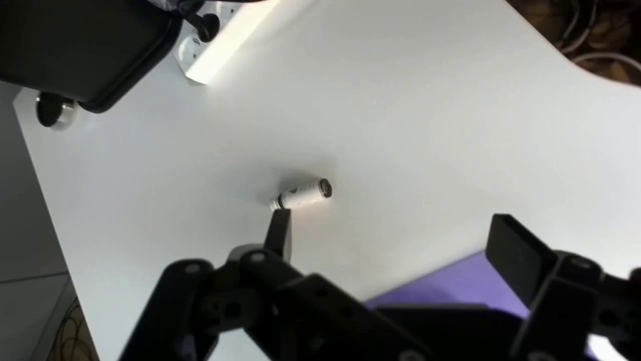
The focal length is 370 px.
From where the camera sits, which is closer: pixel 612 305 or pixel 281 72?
pixel 612 305

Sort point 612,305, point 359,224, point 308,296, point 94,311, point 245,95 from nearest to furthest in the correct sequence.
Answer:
point 308,296
point 612,305
point 359,224
point 245,95
point 94,311

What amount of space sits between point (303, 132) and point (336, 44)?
0.377ft

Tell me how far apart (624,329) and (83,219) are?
77.2 centimetres

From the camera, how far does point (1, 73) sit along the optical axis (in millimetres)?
502

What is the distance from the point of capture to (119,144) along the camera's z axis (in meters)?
0.640

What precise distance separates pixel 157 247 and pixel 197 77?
270 millimetres

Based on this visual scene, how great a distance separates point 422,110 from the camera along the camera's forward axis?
403 mm

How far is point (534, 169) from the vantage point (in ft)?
1.149

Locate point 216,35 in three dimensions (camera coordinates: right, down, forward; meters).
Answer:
(-0.147, -0.204, 0.510)

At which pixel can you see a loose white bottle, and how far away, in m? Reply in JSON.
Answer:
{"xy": [303, 195], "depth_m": 0.439}

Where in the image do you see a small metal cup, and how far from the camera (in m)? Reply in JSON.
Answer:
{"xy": [55, 110], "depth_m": 0.709}

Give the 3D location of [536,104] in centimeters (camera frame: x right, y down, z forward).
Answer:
(20.5, -7.5, 35.3)

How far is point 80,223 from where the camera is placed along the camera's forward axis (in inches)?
26.67

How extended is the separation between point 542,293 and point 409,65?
1.176ft

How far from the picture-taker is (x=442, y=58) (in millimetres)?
396

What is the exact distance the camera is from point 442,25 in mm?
399

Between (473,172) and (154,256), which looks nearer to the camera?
(473,172)

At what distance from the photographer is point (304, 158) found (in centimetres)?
46.7
